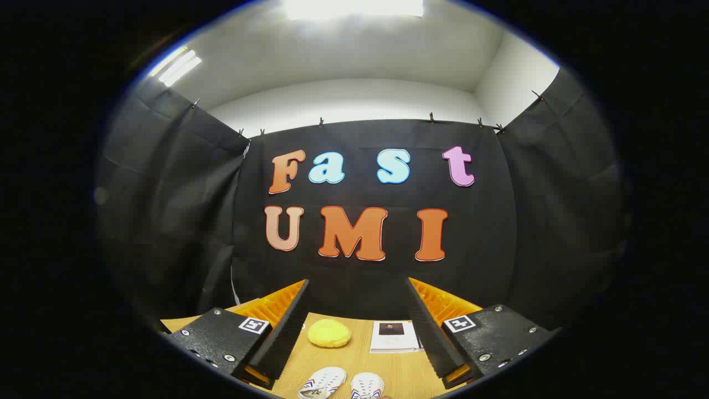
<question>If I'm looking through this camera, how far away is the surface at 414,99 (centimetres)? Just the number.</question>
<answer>162.8</answer>
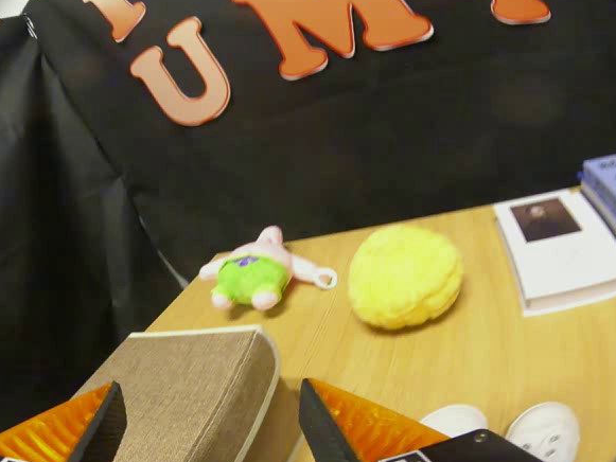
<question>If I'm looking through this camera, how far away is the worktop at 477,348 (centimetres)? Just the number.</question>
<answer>36.6</answer>
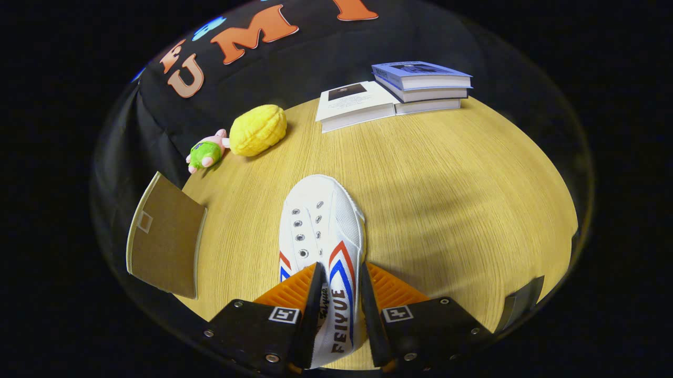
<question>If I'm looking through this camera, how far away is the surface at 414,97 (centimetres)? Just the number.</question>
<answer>25.5</answer>
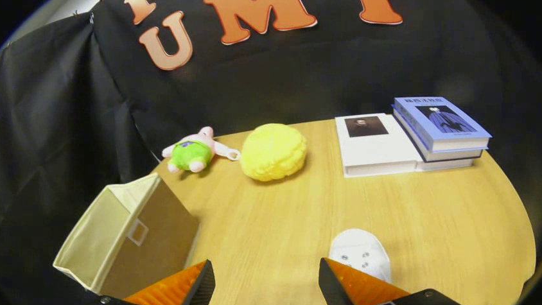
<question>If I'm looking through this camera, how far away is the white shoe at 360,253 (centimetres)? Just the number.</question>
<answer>22.7</answer>
